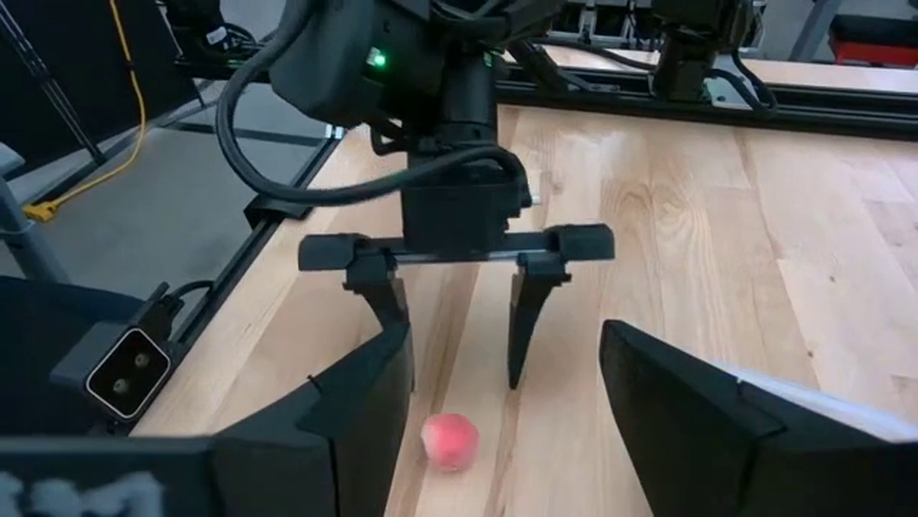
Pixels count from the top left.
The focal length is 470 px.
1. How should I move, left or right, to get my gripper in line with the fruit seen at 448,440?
left
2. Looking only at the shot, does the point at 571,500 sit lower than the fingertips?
yes
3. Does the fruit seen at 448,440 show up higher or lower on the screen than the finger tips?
lower
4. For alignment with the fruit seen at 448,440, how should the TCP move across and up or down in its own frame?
left 1.8 cm, down 12.2 cm
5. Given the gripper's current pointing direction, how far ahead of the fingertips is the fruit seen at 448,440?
10.4 cm
